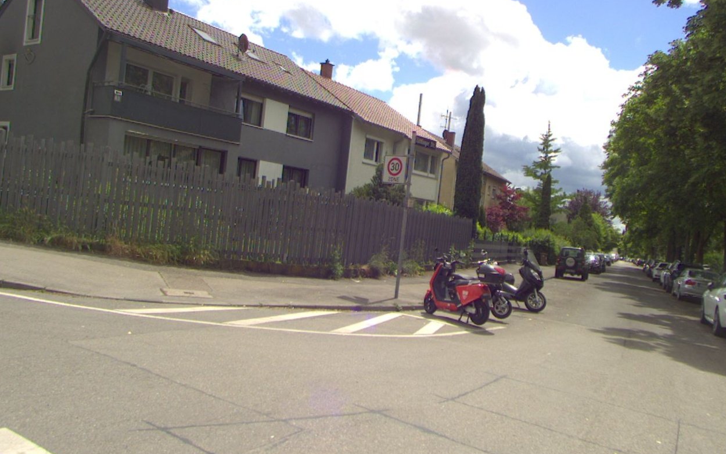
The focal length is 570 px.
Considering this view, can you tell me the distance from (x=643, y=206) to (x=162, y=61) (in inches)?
1038

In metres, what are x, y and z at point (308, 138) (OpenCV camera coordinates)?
(-2.65, -4.19, 28.18)

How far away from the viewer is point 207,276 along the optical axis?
428 inches

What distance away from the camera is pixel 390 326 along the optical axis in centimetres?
905

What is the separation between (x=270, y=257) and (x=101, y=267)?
370 centimetres

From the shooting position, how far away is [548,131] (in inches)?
2419

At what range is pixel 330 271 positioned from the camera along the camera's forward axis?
1369cm

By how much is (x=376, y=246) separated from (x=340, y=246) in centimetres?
190

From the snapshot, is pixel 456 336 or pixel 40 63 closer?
pixel 456 336

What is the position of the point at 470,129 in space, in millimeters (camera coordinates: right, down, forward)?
(4832, -4200, 25591)

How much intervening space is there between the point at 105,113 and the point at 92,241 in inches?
364

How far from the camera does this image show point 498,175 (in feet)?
198

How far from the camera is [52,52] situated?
21366mm

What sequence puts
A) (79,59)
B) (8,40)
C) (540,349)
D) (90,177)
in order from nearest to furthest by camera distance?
(540,349), (90,177), (79,59), (8,40)

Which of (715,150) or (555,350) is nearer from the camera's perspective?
(555,350)

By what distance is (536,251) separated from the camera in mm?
43360

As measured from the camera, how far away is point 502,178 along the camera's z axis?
197 ft

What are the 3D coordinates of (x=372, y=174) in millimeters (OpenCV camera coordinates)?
(543, -2767, 31170)

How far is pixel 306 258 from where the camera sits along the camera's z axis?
44.0ft

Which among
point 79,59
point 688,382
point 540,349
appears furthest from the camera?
point 79,59

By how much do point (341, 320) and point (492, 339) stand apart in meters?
2.44

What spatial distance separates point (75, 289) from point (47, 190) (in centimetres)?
382

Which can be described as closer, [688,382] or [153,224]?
[688,382]
